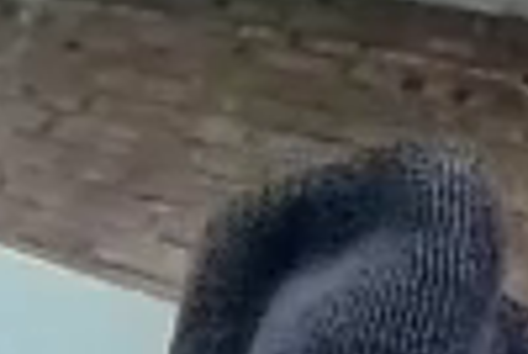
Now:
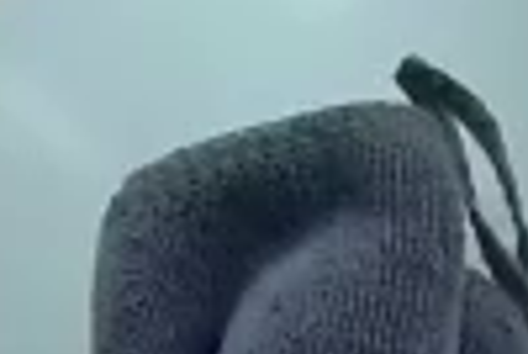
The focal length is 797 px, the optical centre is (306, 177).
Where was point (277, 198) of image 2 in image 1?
moved
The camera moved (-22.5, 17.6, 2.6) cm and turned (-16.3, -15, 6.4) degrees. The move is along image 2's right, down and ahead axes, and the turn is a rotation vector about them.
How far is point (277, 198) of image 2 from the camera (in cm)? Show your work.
In image 1: it moved, so can't triangulate
Depth ≈ 11.2 cm
